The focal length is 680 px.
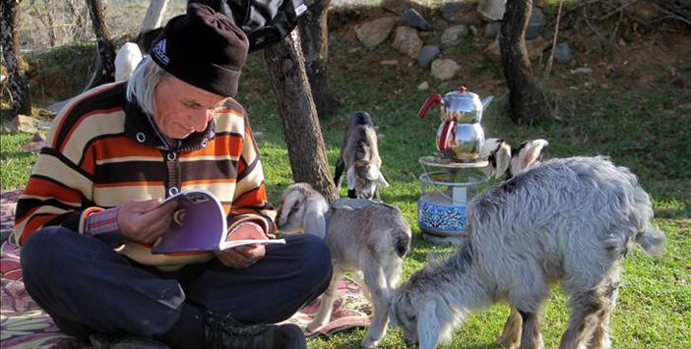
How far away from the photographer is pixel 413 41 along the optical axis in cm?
1254

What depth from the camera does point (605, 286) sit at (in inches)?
127

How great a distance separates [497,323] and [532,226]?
101 cm

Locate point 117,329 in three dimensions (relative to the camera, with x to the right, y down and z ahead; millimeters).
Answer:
(-944, 645, 2807)

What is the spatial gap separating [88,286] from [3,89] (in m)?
11.7

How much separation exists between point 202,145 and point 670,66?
32.0 ft

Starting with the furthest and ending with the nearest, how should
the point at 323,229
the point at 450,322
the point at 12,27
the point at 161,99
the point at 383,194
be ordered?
1. the point at 12,27
2. the point at 383,194
3. the point at 323,229
4. the point at 450,322
5. the point at 161,99

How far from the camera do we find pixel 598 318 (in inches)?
129

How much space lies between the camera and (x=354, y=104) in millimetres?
11586

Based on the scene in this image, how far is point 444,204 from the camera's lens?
5.40 m

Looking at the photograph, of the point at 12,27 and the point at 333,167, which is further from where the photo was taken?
the point at 12,27

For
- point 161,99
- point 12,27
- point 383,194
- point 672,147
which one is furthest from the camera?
point 12,27

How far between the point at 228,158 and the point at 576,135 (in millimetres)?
7278

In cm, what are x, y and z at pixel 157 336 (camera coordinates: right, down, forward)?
(-81, 70, 291)

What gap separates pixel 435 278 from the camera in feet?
11.5

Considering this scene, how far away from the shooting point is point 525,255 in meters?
3.31

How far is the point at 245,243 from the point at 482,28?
10354mm

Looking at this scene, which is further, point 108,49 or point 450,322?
point 108,49

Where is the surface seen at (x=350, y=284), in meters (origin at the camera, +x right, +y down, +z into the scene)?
(0.04, 0.78, 4.78)

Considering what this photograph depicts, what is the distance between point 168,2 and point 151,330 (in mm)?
10976

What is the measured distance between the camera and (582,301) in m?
3.22

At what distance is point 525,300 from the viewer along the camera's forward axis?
3.32 metres

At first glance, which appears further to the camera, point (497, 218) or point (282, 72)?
point (282, 72)
